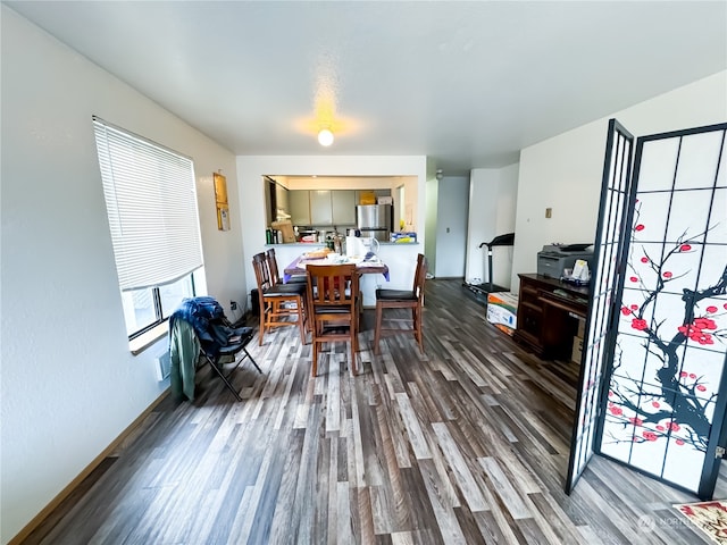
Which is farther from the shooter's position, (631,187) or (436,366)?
(436,366)

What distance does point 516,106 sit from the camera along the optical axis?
2.39m

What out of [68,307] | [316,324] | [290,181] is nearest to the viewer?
[68,307]

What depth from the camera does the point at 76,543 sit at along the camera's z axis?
48.1 inches

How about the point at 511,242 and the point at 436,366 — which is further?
the point at 511,242

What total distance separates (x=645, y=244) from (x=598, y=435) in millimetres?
1145

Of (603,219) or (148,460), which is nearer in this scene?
(603,219)

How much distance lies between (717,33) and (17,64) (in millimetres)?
3507

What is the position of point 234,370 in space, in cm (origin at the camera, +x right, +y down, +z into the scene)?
(-123, 94, 263)

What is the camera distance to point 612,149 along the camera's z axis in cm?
121

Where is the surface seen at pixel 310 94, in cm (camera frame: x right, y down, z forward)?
(-41, -137, 212)

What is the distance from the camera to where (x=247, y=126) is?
9.27 feet

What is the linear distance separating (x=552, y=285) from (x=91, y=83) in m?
3.79

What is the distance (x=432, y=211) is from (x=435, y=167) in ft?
3.41

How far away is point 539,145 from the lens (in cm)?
359

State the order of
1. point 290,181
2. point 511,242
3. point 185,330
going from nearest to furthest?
point 185,330 → point 511,242 → point 290,181

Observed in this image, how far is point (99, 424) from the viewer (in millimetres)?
1637

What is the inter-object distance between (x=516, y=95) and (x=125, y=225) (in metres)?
3.06

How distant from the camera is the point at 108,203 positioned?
179 centimetres

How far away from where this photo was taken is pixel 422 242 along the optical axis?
443 centimetres

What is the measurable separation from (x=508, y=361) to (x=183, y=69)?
3.53 meters

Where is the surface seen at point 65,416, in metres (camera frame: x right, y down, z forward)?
(-1.56, 0.75, 1.44)

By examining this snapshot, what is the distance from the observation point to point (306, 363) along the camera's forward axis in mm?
2760
